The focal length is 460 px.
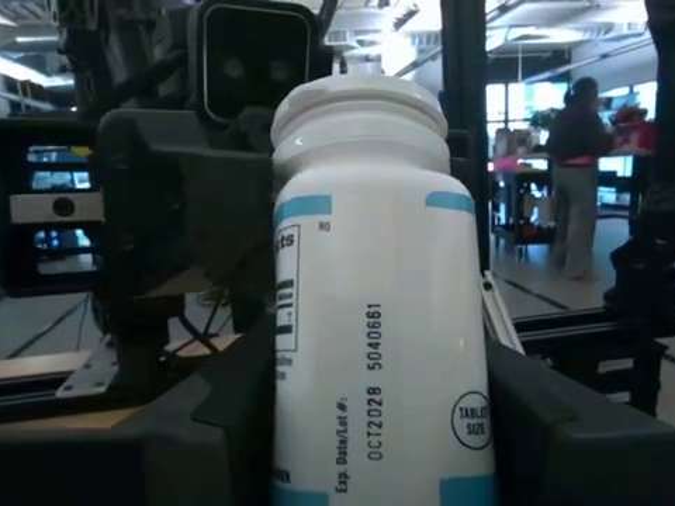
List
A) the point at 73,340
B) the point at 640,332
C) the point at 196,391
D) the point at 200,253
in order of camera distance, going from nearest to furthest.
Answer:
the point at 196,391 → the point at 200,253 → the point at 640,332 → the point at 73,340

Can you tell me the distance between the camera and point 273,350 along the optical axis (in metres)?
0.09

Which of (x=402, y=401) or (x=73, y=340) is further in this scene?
(x=73, y=340)

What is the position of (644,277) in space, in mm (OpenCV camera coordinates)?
(353, 28, 536)

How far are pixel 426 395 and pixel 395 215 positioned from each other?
30 mm

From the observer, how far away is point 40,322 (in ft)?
10.79

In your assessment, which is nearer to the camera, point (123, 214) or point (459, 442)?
point (459, 442)

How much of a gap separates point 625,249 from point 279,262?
0.60m

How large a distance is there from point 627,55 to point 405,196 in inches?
226.38

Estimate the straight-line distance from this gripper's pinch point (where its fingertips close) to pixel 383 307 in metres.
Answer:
0.04

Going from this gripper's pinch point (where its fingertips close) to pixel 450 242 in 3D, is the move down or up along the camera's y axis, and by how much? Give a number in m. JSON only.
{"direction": "up", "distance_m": 0.022}

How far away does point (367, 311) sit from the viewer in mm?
75

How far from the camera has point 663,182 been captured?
53.9 cm

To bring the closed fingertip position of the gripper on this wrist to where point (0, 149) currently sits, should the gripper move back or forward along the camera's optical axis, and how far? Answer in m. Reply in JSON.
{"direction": "forward", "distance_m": 0.029}

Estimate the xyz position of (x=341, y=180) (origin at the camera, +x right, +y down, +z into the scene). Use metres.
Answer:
(0.001, -0.013, 0.080)

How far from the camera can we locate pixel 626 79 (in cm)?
468.3

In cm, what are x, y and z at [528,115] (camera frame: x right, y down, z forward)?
(187.0, -135.0, 456.0)

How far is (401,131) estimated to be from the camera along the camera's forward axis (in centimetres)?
8.9

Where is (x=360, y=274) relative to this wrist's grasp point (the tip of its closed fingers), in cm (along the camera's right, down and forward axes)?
(-0.1, -1.6, -3.4)

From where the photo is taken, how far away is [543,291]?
3197mm

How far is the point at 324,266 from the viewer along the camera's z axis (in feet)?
0.25

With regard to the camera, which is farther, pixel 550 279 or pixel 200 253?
pixel 550 279

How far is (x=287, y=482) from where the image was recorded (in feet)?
0.24

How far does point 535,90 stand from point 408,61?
4.267 ft

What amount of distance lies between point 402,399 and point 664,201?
0.59m

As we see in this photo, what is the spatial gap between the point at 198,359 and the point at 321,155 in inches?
18.52

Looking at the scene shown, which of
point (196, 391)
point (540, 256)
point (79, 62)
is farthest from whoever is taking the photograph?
point (540, 256)
